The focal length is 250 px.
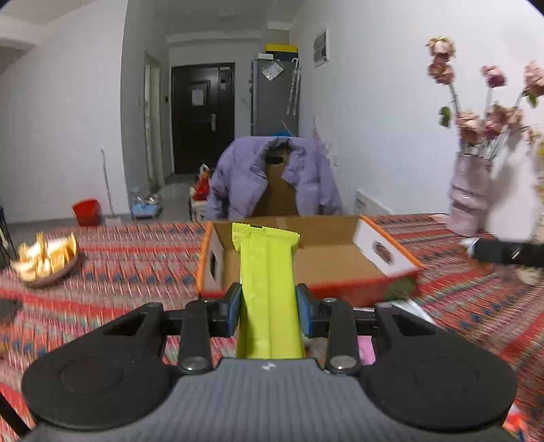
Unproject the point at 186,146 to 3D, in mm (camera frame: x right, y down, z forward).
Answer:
(-1562, -1483, 4384)

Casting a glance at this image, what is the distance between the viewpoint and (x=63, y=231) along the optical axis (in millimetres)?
579

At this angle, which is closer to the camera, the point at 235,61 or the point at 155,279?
the point at 155,279

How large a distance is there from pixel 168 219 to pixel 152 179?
4.503ft

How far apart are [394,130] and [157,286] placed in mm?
1239

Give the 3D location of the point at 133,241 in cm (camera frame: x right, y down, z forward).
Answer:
(-32.6, 3.7, 54.5)

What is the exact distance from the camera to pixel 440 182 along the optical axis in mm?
838

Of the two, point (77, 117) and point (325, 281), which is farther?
point (77, 117)

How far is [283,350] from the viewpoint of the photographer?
0.116 m

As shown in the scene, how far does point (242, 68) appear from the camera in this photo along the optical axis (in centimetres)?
394.3

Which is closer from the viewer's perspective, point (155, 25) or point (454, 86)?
point (454, 86)

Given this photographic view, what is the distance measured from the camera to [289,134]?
259.2 cm

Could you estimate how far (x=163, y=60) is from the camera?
3.328m

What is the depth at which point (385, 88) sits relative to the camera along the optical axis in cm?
111.5

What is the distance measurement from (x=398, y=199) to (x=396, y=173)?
130 millimetres

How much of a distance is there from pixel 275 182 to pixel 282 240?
42.85 inches

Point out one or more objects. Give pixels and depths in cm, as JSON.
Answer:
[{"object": "patterned tablecloth", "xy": [136, 258], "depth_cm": 47.6}, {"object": "open cardboard box", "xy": [306, 258], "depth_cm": 49.3}, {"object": "lime-green snack packet", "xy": [269, 272], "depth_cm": 15.7}]

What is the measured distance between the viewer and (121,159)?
2293 millimetres
